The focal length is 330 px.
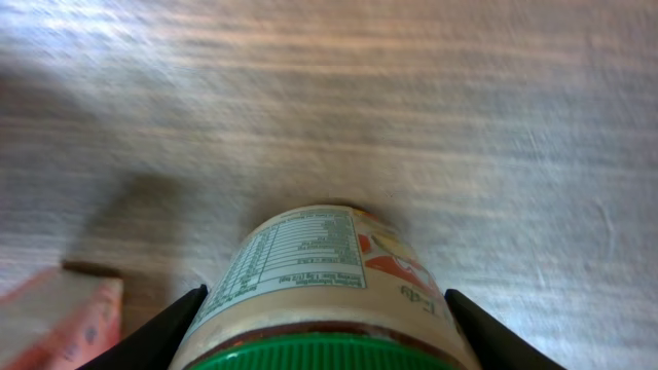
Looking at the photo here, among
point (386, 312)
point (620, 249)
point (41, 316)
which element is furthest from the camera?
point (620, 249)

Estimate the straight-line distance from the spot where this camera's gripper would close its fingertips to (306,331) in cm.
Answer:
4.1

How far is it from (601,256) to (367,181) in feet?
0.28

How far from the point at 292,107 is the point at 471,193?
2.50 inches

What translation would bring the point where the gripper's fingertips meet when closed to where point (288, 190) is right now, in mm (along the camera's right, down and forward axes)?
(-12, -33, 13)

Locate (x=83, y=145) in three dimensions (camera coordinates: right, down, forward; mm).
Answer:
(-76, -12, 103)

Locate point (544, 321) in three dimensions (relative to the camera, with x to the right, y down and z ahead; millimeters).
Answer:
(80, 50, 121)

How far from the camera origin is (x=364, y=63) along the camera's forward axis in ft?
0.32

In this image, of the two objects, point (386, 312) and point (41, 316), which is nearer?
point (386, 312)

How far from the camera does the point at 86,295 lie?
0.335ft

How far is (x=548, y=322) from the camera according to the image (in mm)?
121

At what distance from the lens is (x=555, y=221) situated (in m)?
0.11

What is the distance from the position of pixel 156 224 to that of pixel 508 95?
0.12m

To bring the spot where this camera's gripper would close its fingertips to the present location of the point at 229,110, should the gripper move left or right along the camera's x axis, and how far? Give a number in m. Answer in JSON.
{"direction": "left", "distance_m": 0.029}

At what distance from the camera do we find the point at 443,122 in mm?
102

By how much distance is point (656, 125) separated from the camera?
0.10m

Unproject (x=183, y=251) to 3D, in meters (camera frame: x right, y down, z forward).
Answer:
(-0.048, 0.023, 0.113)

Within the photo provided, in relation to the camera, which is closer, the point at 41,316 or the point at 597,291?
the point at 41,316

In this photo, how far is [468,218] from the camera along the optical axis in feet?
0.36

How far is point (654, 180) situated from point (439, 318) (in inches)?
3.80

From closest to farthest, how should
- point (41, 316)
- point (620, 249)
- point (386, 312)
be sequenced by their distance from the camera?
point (386, 312)
point (41, 316)
point (620, 249)

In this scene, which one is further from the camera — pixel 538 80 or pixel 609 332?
pixel 609 332

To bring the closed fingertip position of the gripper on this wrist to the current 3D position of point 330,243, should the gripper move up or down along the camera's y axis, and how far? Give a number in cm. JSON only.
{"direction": "up", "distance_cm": 2.1}

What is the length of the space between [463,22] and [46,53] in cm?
12.1

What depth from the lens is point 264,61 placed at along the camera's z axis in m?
0.10

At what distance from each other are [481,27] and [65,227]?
14.6cm

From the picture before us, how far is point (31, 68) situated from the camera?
97mm
